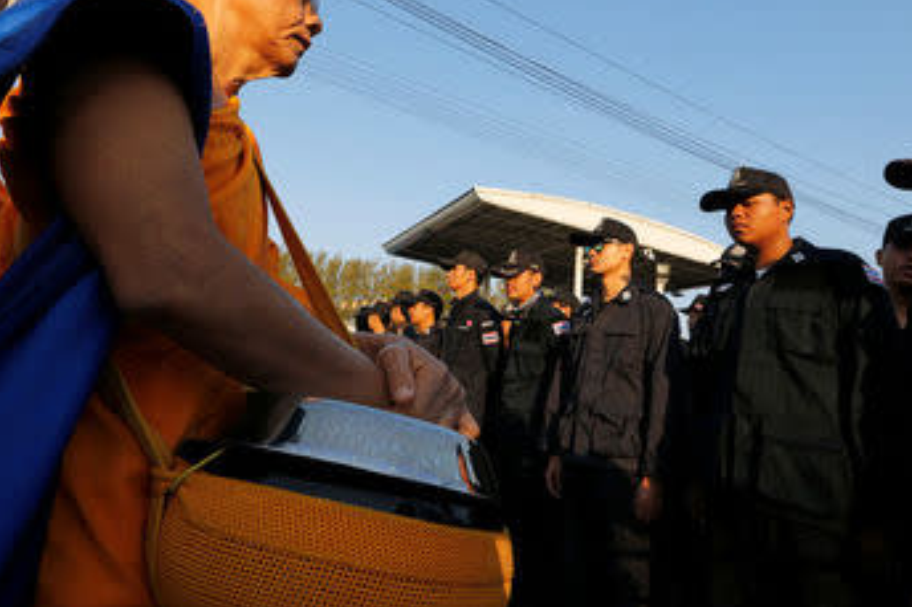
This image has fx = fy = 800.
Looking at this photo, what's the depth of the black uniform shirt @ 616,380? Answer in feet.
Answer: 8.2 feet
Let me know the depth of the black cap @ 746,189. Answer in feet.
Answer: 7.6 feet
